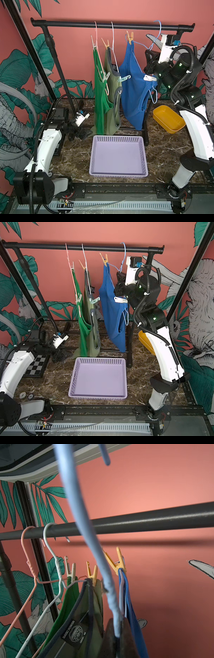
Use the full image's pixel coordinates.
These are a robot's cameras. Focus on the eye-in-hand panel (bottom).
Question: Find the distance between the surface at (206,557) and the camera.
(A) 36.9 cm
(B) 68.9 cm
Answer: (A)

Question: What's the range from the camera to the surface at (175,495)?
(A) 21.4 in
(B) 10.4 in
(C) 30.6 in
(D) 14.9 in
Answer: (D)

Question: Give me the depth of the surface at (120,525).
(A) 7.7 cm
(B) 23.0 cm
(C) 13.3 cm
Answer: (C)

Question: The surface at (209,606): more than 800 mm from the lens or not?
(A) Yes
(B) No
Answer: (B)

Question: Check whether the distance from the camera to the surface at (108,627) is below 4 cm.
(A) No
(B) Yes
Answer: (A)

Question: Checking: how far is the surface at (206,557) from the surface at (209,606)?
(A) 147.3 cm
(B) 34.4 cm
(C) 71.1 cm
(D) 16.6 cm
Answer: (D)

